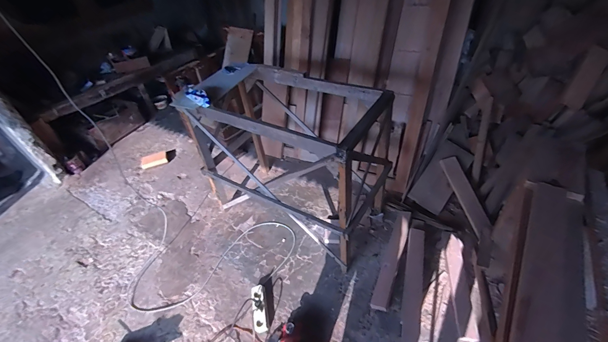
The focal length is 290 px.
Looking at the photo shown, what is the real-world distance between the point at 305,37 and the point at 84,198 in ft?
6.33

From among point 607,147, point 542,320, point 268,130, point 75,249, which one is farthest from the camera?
point 75,249

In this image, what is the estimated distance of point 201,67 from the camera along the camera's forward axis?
2.51 m

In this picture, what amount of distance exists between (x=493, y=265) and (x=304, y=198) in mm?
1060

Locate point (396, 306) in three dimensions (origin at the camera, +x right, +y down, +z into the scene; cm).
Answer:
(42.0, 61.3, 129.4)

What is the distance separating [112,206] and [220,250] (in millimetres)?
924

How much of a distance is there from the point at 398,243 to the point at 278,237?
0.65 metres

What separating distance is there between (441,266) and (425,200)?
404 millimetres

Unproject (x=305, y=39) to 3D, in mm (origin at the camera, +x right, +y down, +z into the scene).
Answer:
(9, -872, 1901)

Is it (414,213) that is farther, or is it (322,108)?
(322,108)

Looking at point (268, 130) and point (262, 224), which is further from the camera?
point (262, 224)

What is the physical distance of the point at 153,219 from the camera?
182.1 centimetres

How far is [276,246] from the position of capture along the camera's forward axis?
1599 millimetres

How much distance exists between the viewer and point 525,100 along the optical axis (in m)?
1.70

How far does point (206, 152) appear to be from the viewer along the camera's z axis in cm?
159.1

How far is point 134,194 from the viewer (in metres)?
2.05

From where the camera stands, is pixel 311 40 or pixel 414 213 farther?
pixel 311 40

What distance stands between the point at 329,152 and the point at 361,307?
77.5 cm

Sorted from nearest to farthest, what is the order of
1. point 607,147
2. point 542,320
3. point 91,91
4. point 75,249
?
1. point 542,320
2. point 607,147
3. point 75,249
4. point 91,91

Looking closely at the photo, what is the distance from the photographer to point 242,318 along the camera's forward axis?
1.33m

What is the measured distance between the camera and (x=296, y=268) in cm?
148.9

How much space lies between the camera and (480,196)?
163.5 cm

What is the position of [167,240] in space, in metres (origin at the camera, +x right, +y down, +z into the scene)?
(-0.810, 0.410, 1.697)
